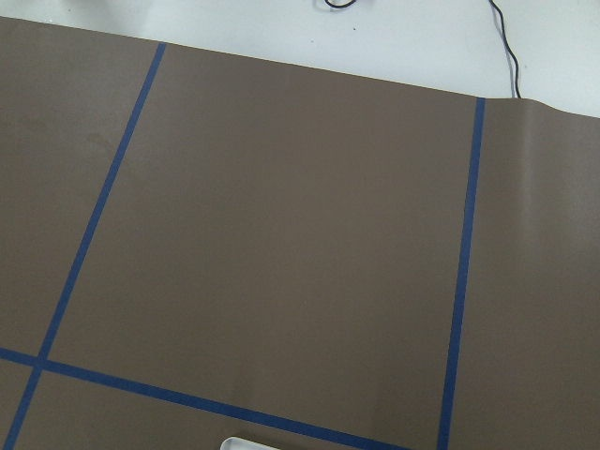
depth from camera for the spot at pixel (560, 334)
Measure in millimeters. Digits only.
432

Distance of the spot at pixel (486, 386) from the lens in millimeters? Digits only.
419

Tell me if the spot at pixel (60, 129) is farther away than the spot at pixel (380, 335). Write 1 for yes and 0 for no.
1

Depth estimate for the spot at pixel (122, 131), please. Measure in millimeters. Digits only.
515

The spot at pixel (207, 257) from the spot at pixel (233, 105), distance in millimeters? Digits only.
188

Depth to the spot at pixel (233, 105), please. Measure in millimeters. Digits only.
523

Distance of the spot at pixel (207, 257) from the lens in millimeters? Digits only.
466

